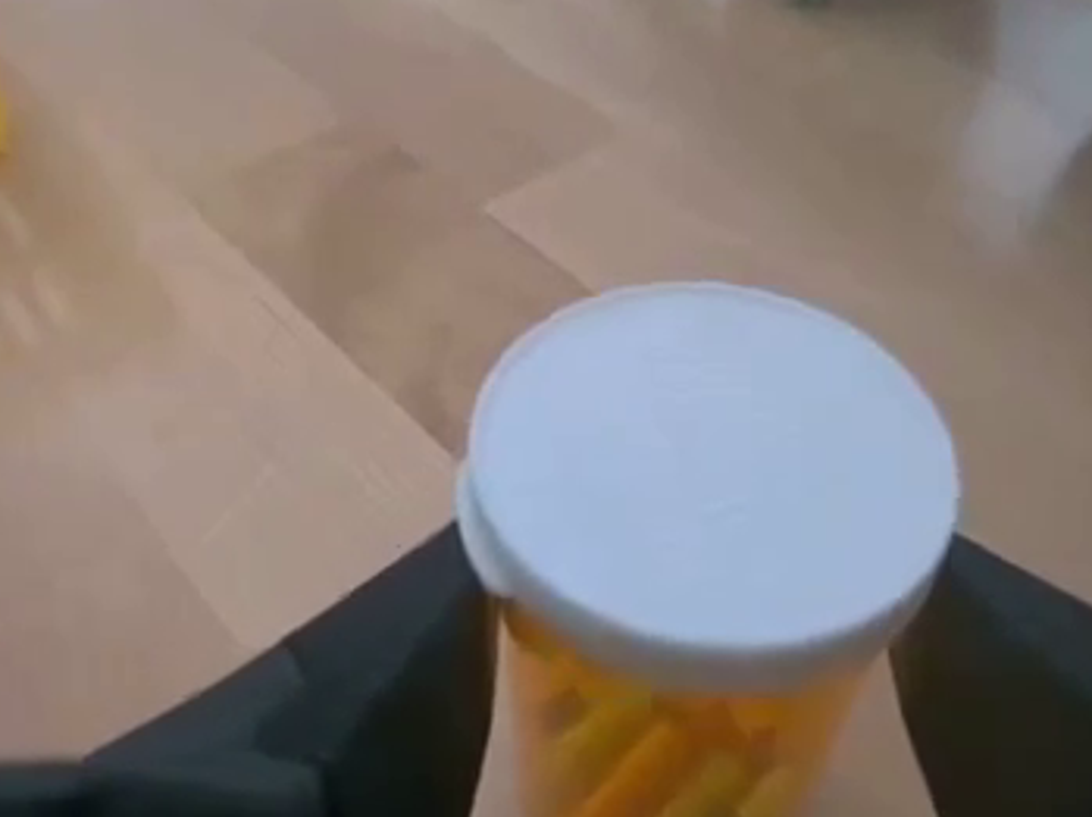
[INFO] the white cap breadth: 4.2 cm
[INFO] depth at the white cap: 8.8 cm
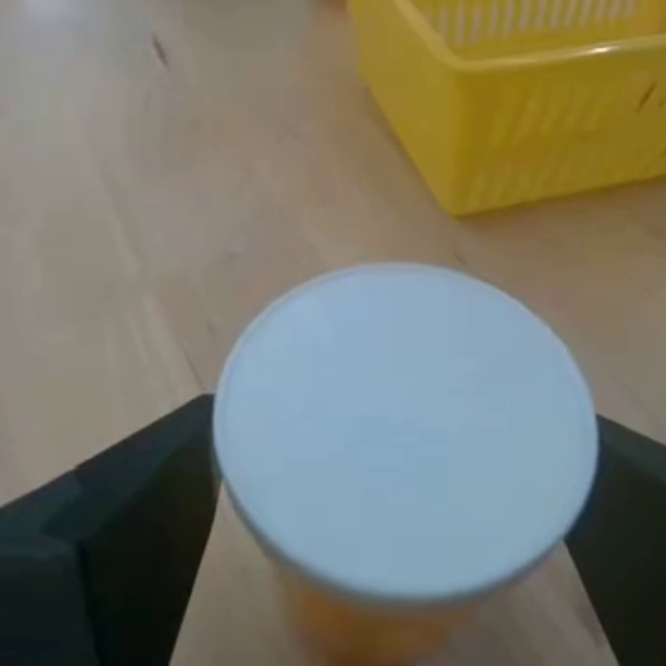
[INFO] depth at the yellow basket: 15.0 cm
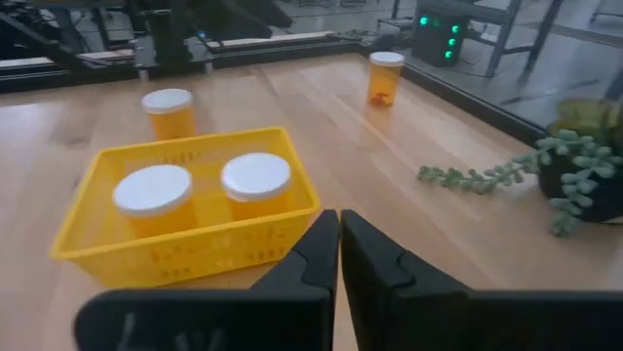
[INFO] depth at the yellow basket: 20.1 cm
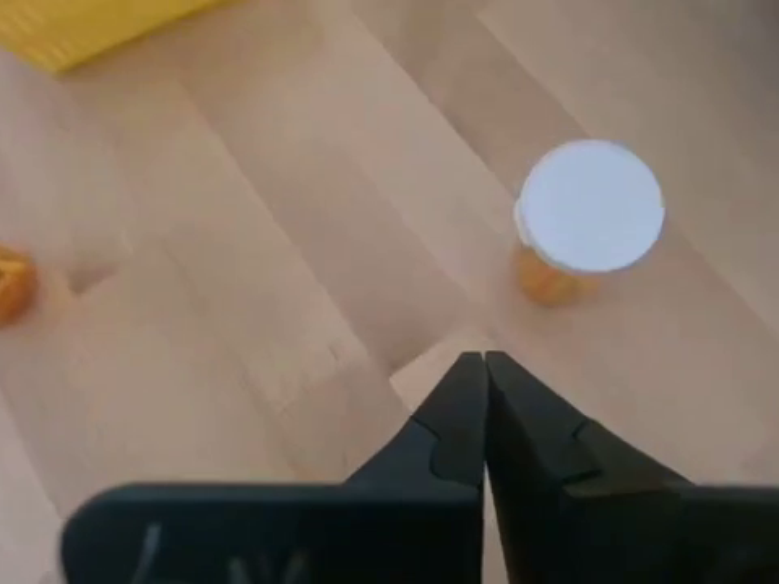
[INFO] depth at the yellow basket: 24.3 cm
